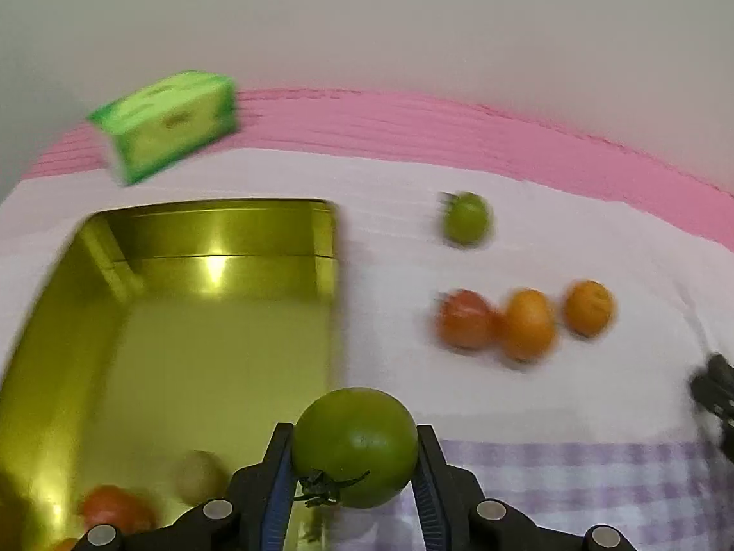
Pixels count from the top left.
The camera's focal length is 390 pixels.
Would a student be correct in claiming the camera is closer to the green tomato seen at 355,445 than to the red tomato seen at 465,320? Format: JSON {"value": "yes"}
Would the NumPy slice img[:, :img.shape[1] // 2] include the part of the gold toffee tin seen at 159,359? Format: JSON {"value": "yes"}
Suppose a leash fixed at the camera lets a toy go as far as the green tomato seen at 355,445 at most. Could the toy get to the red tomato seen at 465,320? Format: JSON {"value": "no"}
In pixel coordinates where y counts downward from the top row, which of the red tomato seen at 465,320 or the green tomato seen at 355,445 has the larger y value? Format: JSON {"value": "the green tomato"}
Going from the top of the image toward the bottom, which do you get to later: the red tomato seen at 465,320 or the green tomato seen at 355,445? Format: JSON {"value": "the green tomato"}
